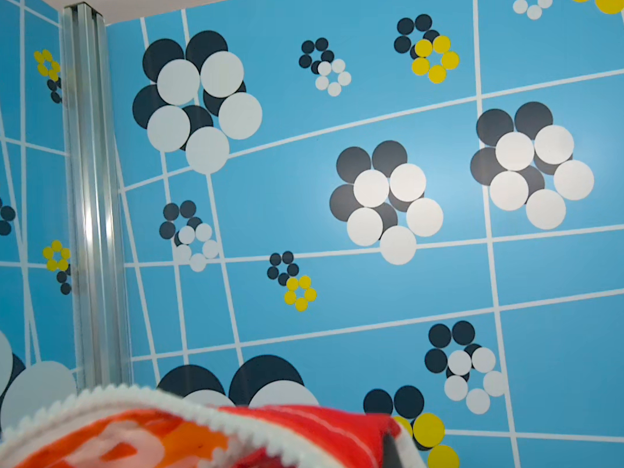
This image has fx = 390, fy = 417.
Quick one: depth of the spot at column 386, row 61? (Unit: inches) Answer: 17.7 in.
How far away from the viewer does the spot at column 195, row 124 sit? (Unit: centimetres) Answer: 49.6 cm.
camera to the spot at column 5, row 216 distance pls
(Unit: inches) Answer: 16.2 in.
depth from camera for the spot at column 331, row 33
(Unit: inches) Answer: 18.4 in.
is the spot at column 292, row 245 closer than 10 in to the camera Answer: No.
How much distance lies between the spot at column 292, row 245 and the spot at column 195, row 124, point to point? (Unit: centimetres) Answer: 18.5 cm.
